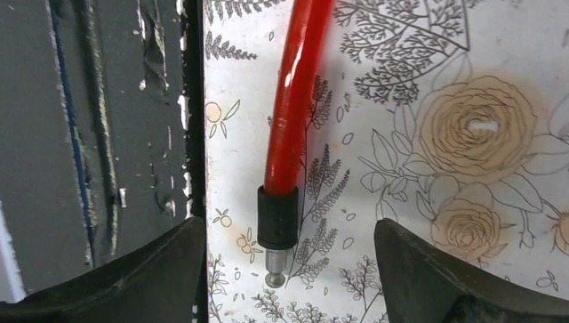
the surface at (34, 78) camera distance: 18.1 cm.
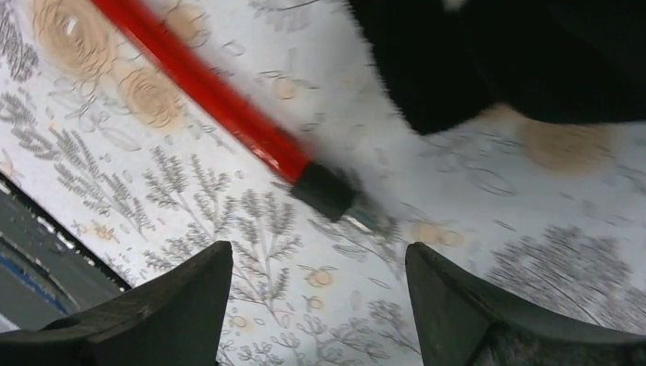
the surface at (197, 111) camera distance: 18.0 cm.
